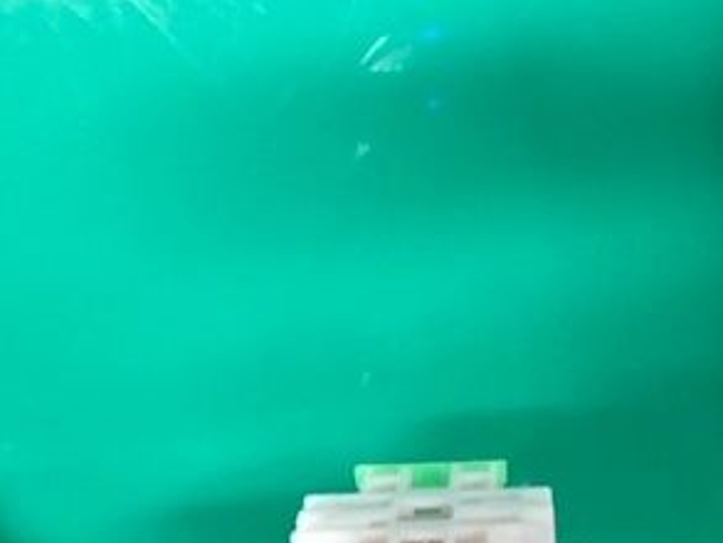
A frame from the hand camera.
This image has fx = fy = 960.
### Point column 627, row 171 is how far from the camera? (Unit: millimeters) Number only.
161

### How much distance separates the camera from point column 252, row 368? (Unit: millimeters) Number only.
177

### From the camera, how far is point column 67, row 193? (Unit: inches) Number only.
6.7

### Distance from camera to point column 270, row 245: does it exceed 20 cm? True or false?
false

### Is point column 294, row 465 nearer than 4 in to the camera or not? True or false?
false

